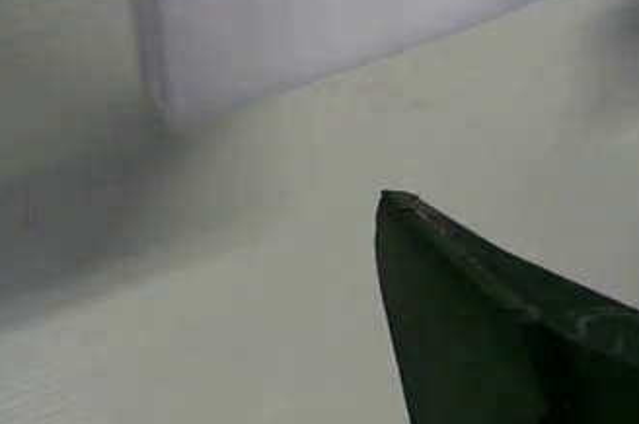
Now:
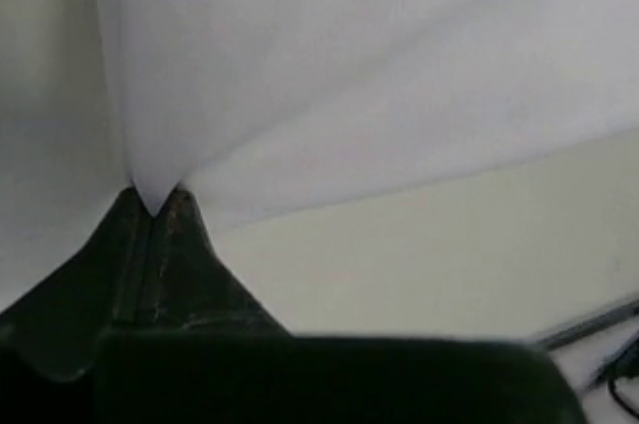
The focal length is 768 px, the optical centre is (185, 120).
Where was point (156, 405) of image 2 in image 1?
on the gripper
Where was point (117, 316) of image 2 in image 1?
on the gripper
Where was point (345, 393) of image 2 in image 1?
on the gripper
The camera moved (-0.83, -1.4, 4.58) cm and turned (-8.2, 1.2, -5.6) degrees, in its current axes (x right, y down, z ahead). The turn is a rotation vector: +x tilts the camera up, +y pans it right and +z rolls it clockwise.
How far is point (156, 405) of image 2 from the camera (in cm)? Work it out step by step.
Same point in image 1: it moves with the camera, so can't triangulate
Depth by eye ≈ 3.3 cm
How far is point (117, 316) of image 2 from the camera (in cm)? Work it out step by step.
Same point in image 1: it moves with the camera, so can't triangulate
Depth by eye ≈ 8.5 cm
